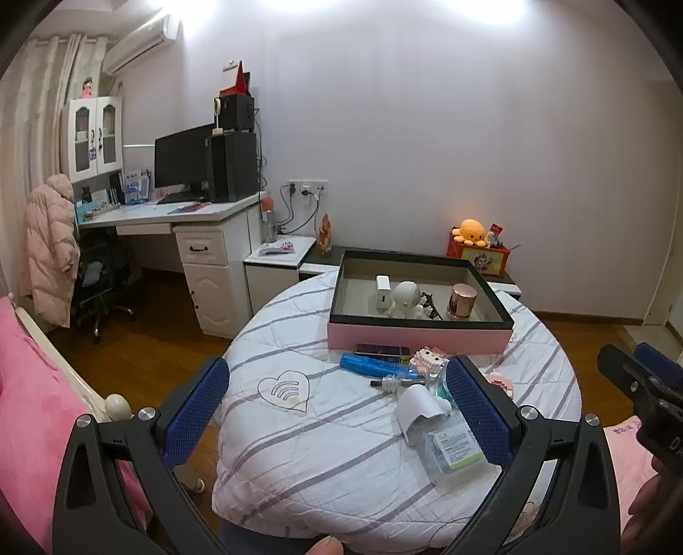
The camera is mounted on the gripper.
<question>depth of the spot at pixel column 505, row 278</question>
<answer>1.26 meters</answer>
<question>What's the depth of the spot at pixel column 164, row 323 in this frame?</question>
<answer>1.49 meters</answer>
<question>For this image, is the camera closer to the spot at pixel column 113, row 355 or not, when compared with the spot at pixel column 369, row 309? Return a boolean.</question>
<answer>False</answer>
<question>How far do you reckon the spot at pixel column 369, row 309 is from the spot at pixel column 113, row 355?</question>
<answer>1.65 meters</answer>
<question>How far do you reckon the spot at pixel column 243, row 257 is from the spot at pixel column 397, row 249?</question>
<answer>0.89 meters</answer>
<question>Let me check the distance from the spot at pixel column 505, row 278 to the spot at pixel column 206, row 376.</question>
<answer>1.54 meters</answer>
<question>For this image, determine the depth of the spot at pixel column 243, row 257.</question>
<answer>1.32 meters</answer>
